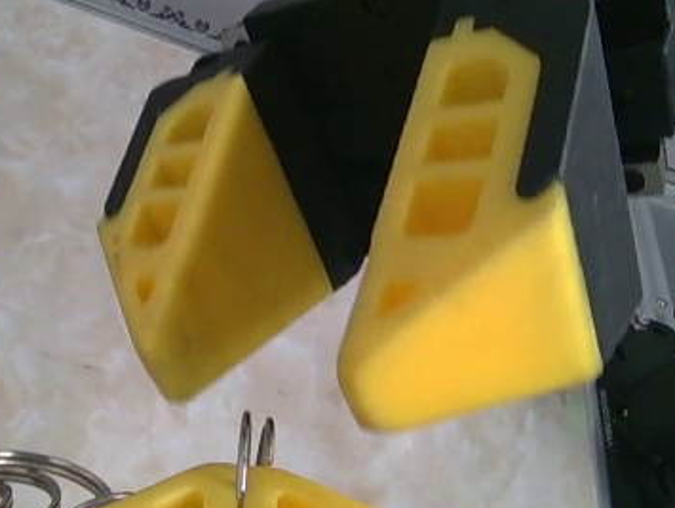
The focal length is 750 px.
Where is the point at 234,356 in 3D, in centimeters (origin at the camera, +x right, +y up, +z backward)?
(-2.0, -2.0, -14.3)

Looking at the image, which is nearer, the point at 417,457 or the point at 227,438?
the point at 227,438

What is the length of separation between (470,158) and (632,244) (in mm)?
40

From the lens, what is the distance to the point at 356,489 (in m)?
0.427

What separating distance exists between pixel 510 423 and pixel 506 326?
0.415 meters

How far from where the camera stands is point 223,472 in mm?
88

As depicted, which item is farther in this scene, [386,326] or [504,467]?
[504,467]

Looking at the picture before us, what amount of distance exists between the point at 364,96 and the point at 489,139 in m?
0.058

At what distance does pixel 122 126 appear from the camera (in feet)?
1.741

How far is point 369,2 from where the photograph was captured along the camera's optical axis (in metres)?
0.149

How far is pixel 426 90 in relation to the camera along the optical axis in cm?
12.0

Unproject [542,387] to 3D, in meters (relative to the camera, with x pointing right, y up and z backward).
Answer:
(0.029, -0.019, -0.113)

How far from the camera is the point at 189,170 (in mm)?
144

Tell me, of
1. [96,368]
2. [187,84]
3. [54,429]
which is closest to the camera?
[187,84]

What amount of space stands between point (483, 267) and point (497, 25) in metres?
0.044

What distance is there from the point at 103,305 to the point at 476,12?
35.6cm

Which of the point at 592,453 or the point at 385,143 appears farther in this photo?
the point at 592,453

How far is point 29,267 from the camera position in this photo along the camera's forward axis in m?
0.430

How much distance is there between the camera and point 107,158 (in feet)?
1.658

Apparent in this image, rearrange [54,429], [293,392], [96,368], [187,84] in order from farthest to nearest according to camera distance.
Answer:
[293,392]
[96,368]
[54,429]
[187,84]

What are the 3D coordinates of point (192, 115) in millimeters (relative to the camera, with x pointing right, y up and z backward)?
(-29, 28, -149)

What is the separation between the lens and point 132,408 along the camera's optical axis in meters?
0.403

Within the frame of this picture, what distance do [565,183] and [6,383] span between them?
1.173 feet
